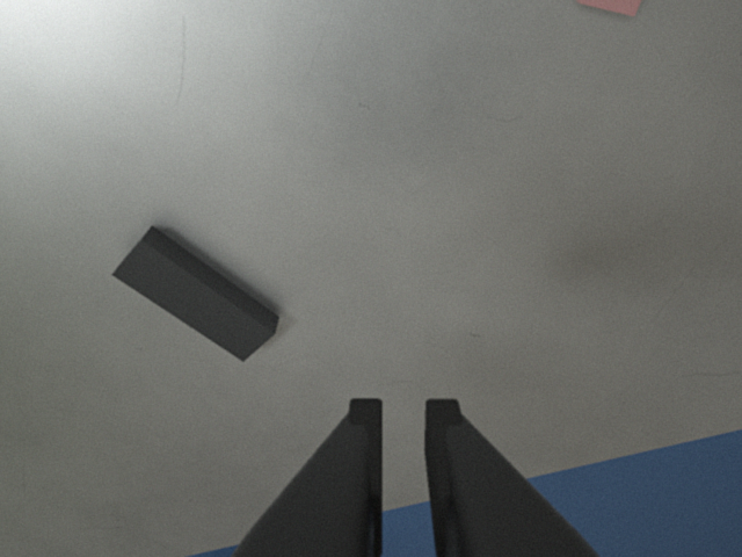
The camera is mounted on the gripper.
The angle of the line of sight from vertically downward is 33°.
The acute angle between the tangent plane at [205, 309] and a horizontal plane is 0°.
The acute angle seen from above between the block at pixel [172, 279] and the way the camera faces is 47°.
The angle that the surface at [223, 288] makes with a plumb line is 1°.
